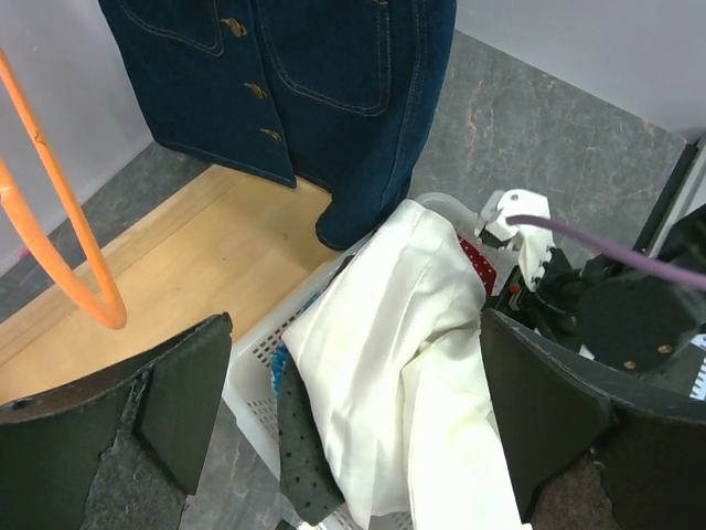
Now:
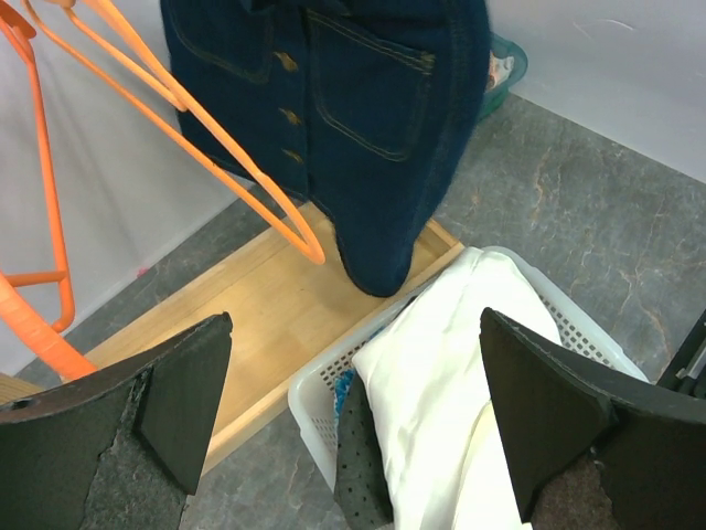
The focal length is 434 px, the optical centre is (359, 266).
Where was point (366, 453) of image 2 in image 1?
[311, 435]
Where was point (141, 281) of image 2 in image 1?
[26, 262]
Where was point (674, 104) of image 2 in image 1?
[603, 29]
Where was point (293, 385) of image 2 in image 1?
hidden
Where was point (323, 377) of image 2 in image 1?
[257, 354]
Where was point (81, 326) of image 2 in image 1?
out of view
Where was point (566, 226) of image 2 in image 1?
[502, 166]
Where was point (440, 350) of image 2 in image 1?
[384, 315]
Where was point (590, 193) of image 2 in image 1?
[524, 129]
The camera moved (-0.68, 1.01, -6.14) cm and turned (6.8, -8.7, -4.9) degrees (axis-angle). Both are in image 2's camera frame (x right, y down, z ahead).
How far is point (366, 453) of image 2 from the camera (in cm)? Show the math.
In image 1: (311, 435)
Lens distortion: small
Without the rotation = (311, 435) rotated by (-6.8, 8.7, 4.9) degrees = (359, 494)
Disparity in y = 494 - 453 = 41 px
Pixels from centre = 494 - 266 = 228 px
Depth = (focal length × move down - pixels from centre × move ahead) / disparity = (434 × 1.01 - 228 × (-6.14)) / 41 = (438.34 - (-1399.92)) / 41 = 1838.26 / 41 = 44.8 cm
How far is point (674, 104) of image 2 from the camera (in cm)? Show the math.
In image 1: (603, 29)
Lens distortion: small
Without the rotation = (603, 29) rotated by (-6.8, 8.7, 4.9) degrees = (700, 96)
Disparity in x = 700 - 674 = 26 px
Pixels from centre = 700 - 359 = 341 px
Depth = (focal length × move right - pixels from centre × move ahead) / disparity = (434 × (-0.68) - 341 × (-6.14)) / 26 = (-295.12 - (-2093.74)) / 26 = 1798.62 / 26 = 69.2 cm
